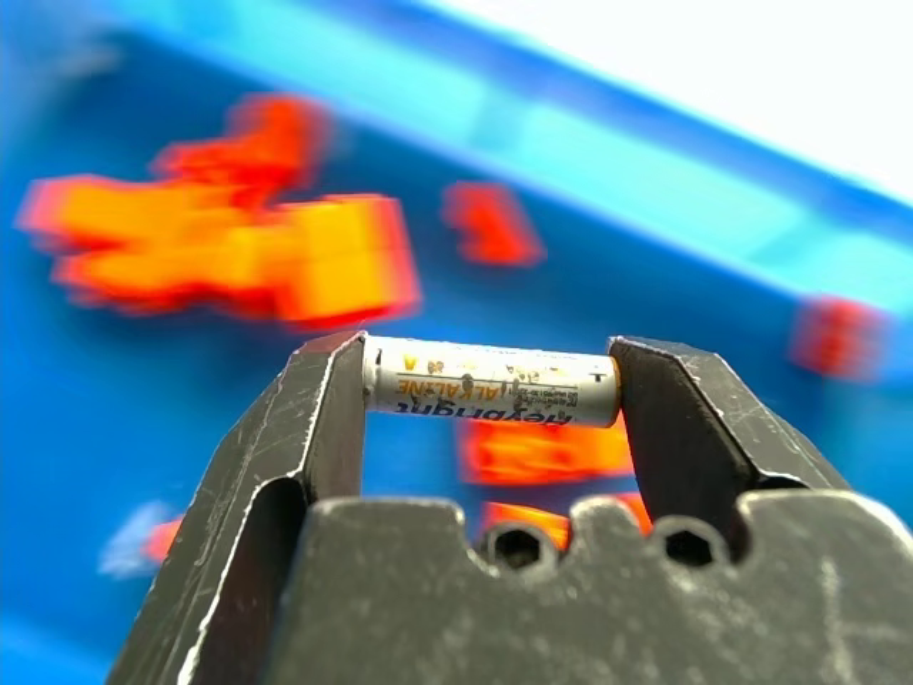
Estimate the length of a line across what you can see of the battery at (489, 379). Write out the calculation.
True span ≈ 1.4 cm
Endpoints: (486, 419), (492, 347)
Span in the image = √((492 - 486)² + (419 - 347)²) = 72 px
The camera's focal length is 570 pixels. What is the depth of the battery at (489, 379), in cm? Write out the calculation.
Distance = focal length · true span / span in the image = 570 · 1.4 / 72 = 11.1 cm
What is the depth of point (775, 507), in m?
0.06
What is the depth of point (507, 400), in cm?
10.6
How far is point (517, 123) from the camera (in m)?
0.21
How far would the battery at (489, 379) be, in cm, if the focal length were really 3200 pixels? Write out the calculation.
Distance = focal length · true span / span in the image = 3200 · 1.4 / 72 = 62.2 cm
